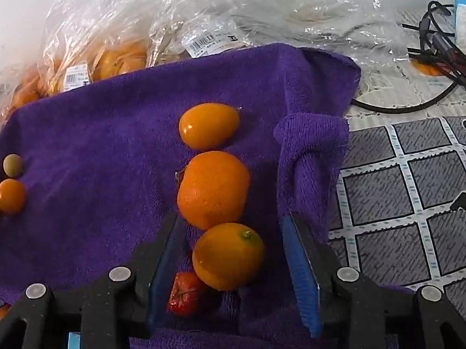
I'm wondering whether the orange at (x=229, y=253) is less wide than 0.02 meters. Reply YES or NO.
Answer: NO
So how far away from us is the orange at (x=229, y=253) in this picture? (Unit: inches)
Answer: 4.6
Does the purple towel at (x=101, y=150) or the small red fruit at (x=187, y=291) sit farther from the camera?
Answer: purple towel
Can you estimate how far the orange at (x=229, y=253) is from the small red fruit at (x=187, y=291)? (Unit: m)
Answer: 0.029
